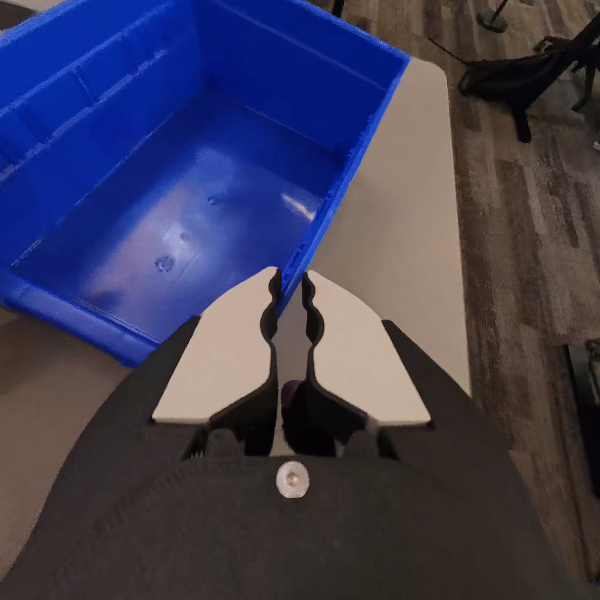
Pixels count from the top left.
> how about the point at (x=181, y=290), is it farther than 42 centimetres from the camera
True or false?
false
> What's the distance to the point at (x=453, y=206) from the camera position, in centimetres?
Estimated at 31.2 centimetres.
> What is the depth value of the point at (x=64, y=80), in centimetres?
17.3 centimetres, roughly.
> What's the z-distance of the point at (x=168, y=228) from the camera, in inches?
Depth: 9.2 inches.
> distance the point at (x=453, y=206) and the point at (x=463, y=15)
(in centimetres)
Roughly 292.9 centimetres.
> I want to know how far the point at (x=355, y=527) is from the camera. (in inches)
Around 1.8 inches.
